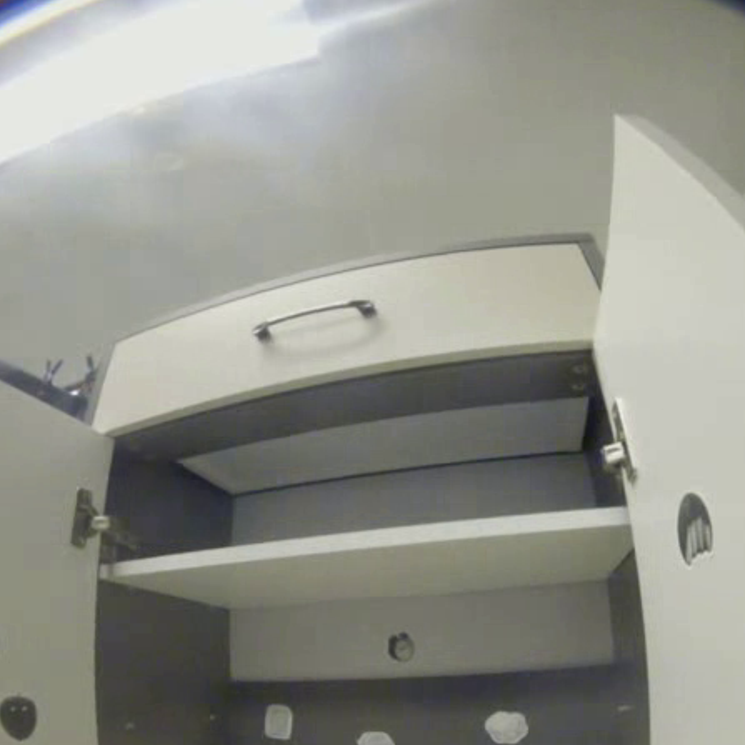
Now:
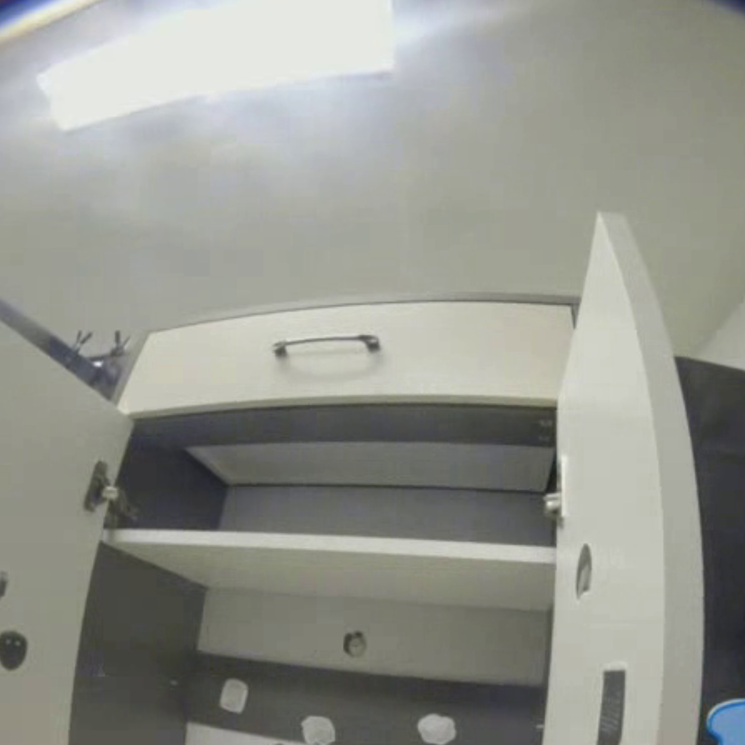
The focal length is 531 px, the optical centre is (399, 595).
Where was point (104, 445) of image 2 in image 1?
[84, 471]
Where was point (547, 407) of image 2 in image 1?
[580, 350]
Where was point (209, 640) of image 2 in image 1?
[241, 667]
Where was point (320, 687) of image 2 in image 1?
[371, 700]
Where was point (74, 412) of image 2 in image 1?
[43, 439]
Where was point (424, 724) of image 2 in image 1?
[491, 723]
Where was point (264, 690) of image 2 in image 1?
[310, 712]
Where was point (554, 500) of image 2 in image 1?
[615, 452]
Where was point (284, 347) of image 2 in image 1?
[266, 329]
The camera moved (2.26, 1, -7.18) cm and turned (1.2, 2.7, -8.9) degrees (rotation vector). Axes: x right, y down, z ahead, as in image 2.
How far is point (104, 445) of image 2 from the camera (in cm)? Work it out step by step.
In image 1: (84, 471)
Lens distortion: too large to triangulate
Depth by eye ≈ 49.1 cm
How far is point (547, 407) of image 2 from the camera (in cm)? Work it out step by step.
In image 1: (580, 350)
Lens distortion: too large to triangulate
Depth by eye ≈ 45.0 cm
